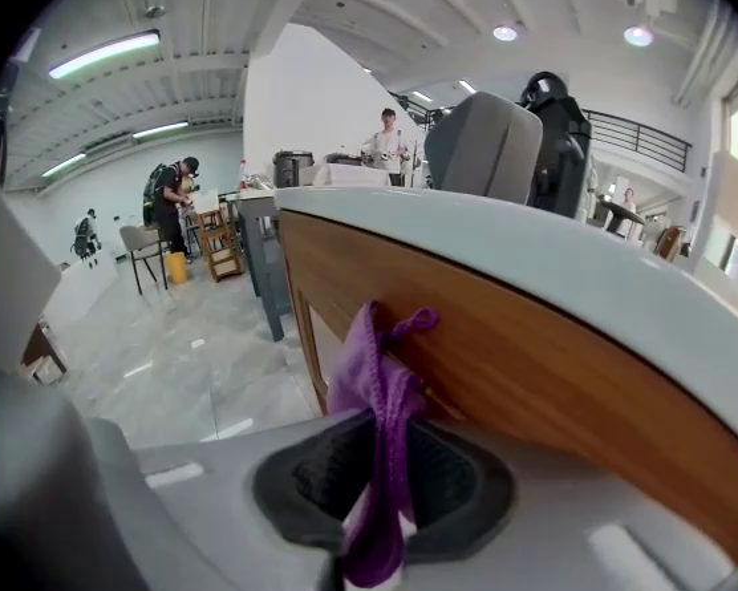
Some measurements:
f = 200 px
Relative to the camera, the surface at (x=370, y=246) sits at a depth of 13 cm.
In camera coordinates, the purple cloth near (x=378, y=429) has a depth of 9 cm.
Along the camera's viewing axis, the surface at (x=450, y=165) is 57 cm out.
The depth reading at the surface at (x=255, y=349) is 108 cm.
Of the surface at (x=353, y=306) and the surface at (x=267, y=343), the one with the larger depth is the surface at (x=267, y=343).
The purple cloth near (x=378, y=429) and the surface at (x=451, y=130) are 78 cm apart.
